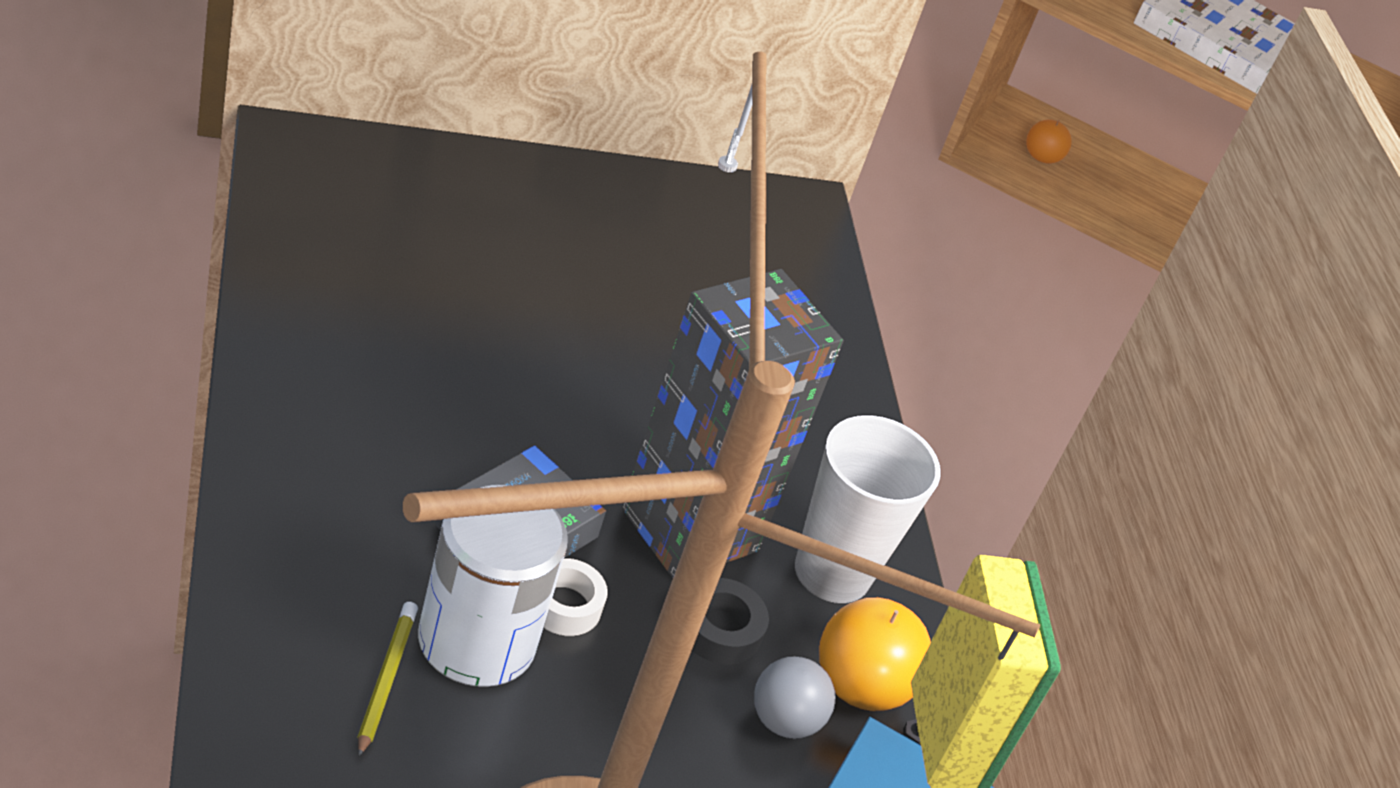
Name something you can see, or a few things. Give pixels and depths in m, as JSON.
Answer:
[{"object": "pencil", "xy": [386, 676], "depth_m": 1.166}]

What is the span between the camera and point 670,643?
94.1cm

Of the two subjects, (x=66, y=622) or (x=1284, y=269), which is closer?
(x=1284, y=269)

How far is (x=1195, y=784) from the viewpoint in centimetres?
164.4

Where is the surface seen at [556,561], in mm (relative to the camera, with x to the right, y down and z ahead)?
(-84, 98, 1131)

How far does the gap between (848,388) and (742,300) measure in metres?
0.293

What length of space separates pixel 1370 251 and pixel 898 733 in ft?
1.867

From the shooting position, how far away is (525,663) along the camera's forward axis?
1191 millimetres

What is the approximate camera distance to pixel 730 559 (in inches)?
51.53

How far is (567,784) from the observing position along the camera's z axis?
1.136m

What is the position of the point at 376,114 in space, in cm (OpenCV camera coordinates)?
(-25.9, -22.3, 155.0)

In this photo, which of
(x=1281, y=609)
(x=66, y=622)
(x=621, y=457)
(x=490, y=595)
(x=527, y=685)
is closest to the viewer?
(x=490, y=595)

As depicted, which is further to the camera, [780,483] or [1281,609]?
[1281,609]

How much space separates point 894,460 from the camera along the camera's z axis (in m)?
1.290

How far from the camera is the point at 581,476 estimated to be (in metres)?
1.333

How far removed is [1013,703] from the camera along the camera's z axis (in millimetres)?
885

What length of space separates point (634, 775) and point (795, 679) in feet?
0.643
